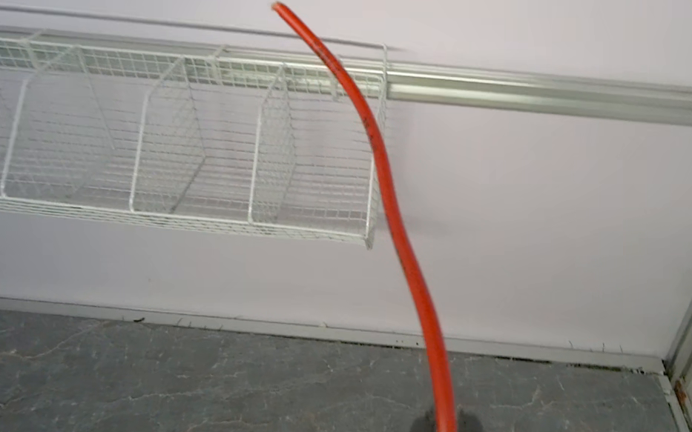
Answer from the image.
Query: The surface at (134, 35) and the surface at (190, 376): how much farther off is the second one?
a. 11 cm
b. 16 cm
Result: b
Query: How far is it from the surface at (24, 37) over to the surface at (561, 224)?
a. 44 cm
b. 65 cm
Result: b
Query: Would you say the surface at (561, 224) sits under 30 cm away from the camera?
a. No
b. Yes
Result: a
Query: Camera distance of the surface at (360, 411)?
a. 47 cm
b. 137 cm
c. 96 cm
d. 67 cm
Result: d
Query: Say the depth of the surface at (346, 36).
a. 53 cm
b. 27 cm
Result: a
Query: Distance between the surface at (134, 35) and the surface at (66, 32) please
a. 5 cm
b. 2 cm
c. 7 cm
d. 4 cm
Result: c
